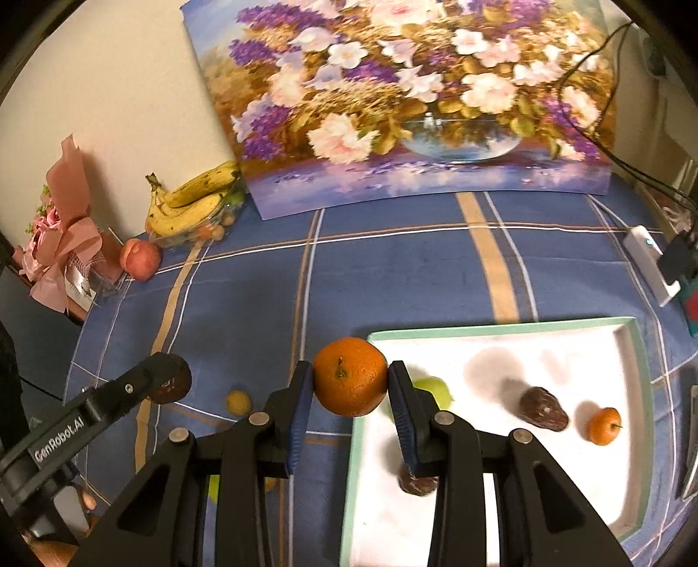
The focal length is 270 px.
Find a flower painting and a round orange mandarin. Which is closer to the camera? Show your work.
Flower painting: pixel (415, 100), depth ~ 24.6 cm
Round orange mandarin: pixel (350, 382), depth ~ 11.5 cm
Depths: 11.5 < 24.6
Closer: round orange mandarin
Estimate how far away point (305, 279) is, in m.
0.306
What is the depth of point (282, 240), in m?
0.353
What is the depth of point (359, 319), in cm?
26.4
